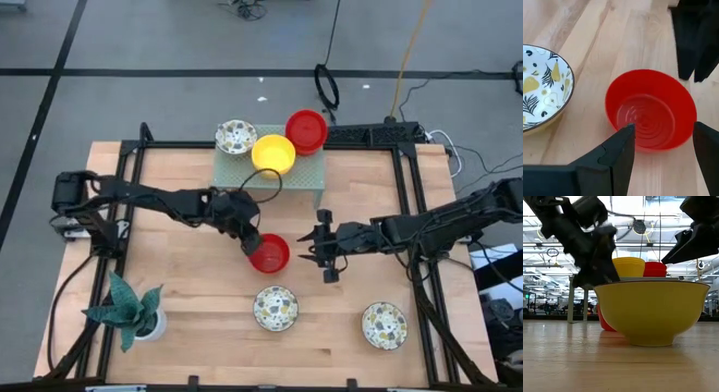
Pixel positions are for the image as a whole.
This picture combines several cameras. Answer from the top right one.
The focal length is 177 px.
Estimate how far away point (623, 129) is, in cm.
9.3
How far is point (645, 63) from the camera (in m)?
0.33
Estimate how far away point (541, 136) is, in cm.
21.1
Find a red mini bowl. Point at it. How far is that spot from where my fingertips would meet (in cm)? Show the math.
Where the fingertips would meet: at (662, 129), depth ≈ 10.9 cm
Red mini bowl: at (650, 115), depth ≈ 25.9 cm
Forward = object depth - fingertip depth = 25.9 - 10.9 = 15.0 cm
Right of the fingertips ≈ -0.3 cm
Down from the fingertips ≈ 0.5 cm
Distance = √(forward² + right² + down²) = √(15.0² + (-0.3)² + 0.5²) = 15.0 cm
